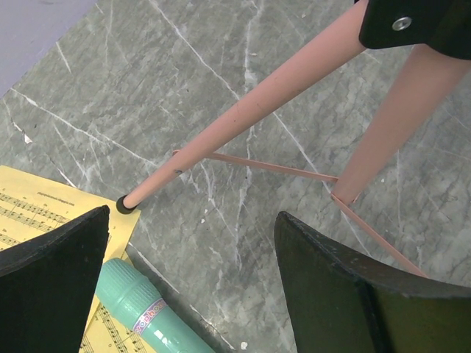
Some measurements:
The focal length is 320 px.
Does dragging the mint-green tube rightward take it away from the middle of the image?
no
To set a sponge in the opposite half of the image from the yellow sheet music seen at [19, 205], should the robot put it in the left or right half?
right
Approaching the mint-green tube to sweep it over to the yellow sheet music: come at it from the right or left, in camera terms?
right
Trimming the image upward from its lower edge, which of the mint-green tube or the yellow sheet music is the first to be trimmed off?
the mint-green tube
